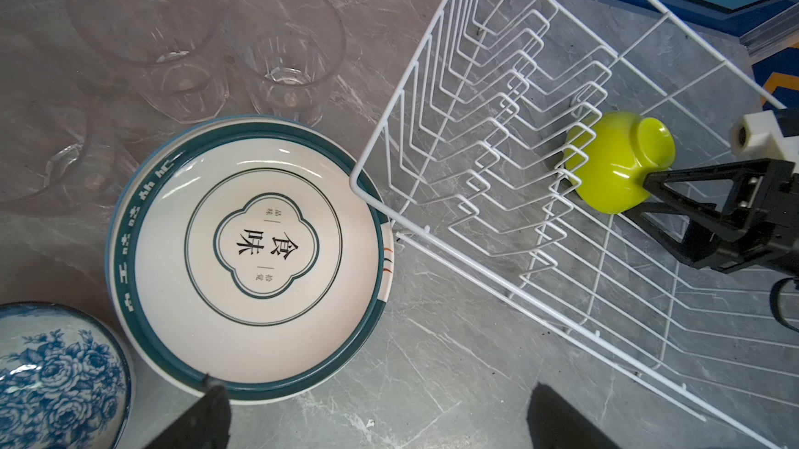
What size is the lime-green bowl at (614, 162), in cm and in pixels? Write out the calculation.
True span ~ 9.3 cm
Opposite edges: (601, 118), (643, 201)
Apparent span = sqrt((643 - 601)**2 + (201 - 118)**2) = 93 px
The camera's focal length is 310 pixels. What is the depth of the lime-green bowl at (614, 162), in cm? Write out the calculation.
Depth = focal length * true span / apparent span = 310 * 9.3 / 93 = 31.0 cm
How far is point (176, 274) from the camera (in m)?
0.22
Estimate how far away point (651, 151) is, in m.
0.31
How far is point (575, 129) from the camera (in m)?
0.37
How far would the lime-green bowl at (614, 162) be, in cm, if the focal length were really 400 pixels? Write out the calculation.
Depth = focal length * true span / apparent span = 400 * 9.3 / 93 = 40.0 cm
